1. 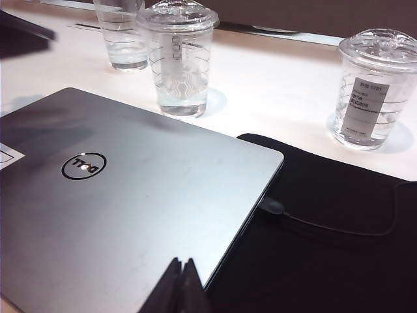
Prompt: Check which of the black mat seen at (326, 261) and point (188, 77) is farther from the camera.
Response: point (188, 77)

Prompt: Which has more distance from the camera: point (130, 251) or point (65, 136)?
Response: point (65, 136)

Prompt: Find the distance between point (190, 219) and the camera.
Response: 0.232 m

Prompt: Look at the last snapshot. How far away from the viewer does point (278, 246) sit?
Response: 0.232 m

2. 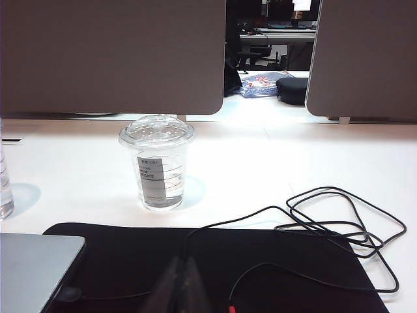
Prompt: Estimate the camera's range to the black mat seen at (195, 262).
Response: 0.316 m

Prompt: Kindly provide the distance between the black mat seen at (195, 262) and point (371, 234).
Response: 0.220 m

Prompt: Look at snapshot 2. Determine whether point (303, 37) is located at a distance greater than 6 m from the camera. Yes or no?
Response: no

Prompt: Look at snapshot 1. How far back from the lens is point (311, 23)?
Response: 0.633 m

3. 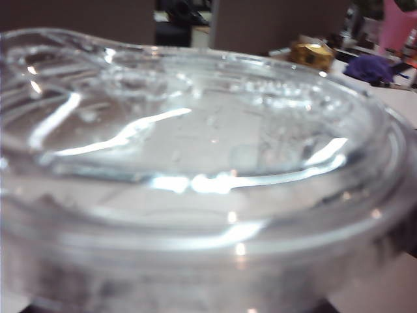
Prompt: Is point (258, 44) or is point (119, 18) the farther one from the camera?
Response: point (258, 44)

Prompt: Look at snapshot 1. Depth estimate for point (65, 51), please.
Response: 0.594 m

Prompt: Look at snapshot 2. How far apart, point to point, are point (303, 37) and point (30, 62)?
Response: 3.242 m

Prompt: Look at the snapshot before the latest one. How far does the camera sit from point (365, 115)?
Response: 0.727 m

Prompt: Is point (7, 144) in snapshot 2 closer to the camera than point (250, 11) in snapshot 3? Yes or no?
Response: yes

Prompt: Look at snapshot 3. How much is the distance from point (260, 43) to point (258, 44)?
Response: 0.008 m

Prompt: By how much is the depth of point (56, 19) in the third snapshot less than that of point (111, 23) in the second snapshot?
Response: 0.204 m

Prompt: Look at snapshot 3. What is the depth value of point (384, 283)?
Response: 0.250 m

